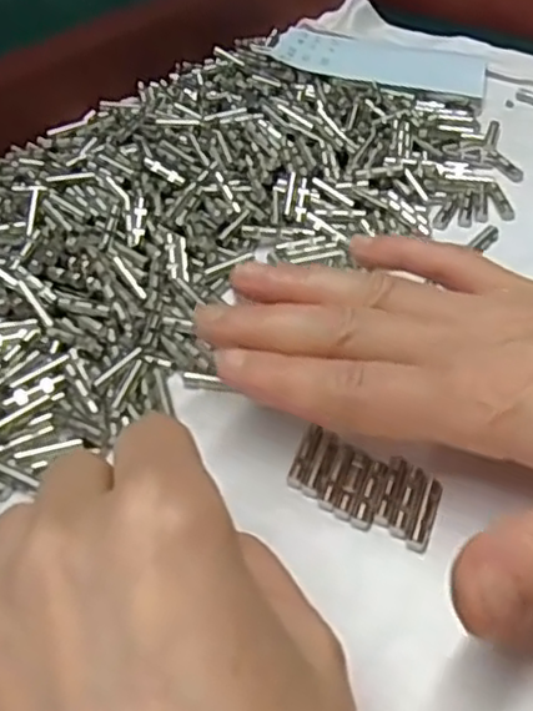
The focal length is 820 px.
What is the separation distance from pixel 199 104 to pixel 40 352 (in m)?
0.16

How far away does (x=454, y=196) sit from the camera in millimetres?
327

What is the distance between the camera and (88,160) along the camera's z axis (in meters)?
0.33

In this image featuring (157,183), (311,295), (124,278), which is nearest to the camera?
(311,295)

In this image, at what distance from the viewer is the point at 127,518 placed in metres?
0.14

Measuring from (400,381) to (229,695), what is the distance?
0.10m

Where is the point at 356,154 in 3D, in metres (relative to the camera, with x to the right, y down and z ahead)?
(0.037, -0.083, 0.332)

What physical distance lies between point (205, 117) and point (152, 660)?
0.26m

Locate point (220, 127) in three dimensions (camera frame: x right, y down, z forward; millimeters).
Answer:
(-20, -98, 342)

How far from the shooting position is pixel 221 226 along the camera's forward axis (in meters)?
0.31

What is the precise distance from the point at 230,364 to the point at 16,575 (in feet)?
0.32

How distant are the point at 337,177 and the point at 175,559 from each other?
0.712ft

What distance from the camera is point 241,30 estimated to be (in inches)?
16.81

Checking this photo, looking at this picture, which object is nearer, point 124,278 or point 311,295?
point 311,295

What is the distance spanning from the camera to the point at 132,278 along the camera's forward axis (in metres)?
0.29

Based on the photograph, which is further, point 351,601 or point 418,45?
point 418,45

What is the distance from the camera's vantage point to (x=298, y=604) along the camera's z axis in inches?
6.86

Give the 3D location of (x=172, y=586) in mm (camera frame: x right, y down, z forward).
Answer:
(-15, 36, 139)

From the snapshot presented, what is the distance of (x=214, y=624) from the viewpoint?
5.44 inches

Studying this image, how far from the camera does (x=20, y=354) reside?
264 millimetres

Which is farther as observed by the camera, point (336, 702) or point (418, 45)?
point (418, 45)

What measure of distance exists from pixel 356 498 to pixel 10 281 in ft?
0.45

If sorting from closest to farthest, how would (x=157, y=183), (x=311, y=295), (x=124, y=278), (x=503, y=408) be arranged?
(x=503, y=408)
(x=311, y=295)
(x=124, y=278)
(x=157, y=183)
